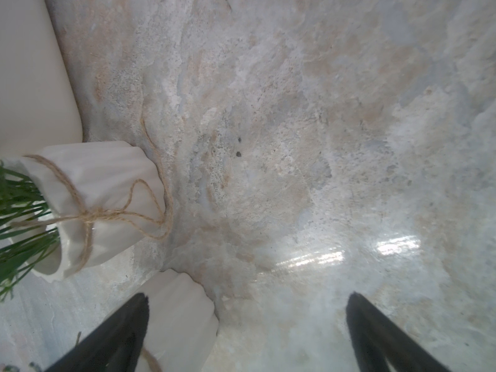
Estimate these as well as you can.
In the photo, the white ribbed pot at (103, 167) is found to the left of the gripper.
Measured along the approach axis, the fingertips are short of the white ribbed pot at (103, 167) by 9.0 cm.
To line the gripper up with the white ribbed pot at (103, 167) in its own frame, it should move 11.8 cm to the left and 2.7 cm up.
